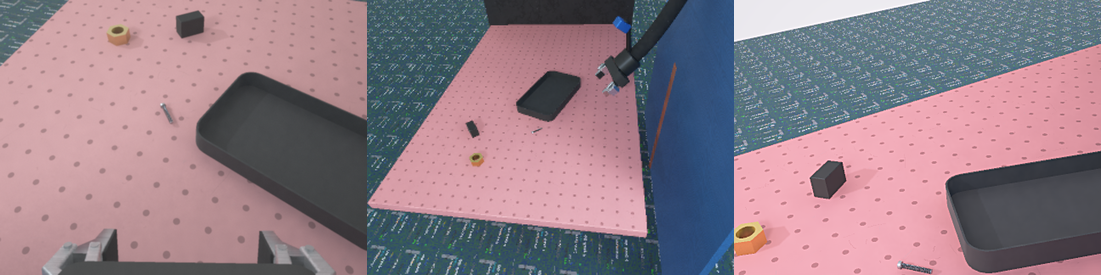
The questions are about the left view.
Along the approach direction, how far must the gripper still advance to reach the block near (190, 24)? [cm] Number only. 39.2
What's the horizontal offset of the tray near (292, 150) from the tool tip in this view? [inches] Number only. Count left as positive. -5.7
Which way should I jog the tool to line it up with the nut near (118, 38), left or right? left
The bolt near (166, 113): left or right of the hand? left
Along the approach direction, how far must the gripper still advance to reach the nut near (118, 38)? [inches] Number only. 14.9
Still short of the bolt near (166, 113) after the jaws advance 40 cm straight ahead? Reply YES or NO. NO
